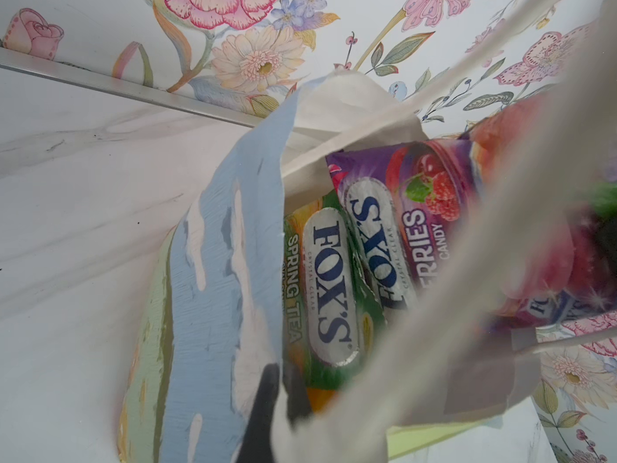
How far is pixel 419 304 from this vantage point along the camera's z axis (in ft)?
0.463

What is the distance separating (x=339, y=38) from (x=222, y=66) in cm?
18.0

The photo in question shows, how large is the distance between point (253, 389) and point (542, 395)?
35.91 inches

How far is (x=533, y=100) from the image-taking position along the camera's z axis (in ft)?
0.448

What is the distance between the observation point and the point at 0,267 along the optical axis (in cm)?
22.9

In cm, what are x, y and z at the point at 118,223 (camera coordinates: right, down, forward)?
(-20.3, -0.8, 29.7)

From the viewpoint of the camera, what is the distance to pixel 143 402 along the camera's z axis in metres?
0.195

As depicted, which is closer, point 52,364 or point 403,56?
point 52,364

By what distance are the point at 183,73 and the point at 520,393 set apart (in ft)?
1.539

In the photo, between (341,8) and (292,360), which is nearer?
(292,360)

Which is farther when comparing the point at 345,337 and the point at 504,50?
the point at 504,50

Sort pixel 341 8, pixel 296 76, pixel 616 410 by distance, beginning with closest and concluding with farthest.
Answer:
pixel 341 8 < pixel 296 76 < pixel 616 410

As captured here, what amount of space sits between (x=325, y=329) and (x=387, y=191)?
0.069 m

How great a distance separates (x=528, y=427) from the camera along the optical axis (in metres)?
0.655

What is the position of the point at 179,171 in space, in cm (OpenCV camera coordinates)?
(-16.6, -7.2, 36.1)

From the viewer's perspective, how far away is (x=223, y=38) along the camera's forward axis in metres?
0.375

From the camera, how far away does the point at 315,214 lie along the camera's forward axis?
162mm

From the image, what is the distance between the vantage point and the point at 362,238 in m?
0.153

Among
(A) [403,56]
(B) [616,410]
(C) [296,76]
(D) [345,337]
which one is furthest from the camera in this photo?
(B) [616,410]

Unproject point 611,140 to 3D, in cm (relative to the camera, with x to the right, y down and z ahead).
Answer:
(11.2, -3.2, 12.0)

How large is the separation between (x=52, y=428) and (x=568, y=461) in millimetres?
972

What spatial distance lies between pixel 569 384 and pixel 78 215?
0.973 metres

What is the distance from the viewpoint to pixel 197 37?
0.362 m
